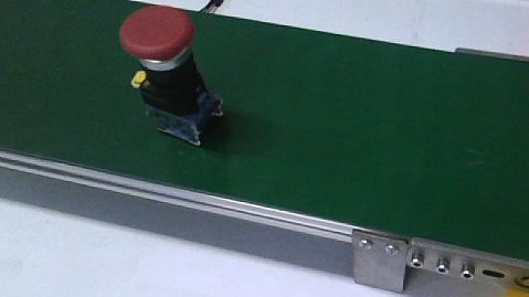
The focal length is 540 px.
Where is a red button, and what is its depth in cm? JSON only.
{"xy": [156, 32], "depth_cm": 29.0}
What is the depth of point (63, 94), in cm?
36.7
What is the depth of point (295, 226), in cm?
31.7
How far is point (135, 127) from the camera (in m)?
0.349
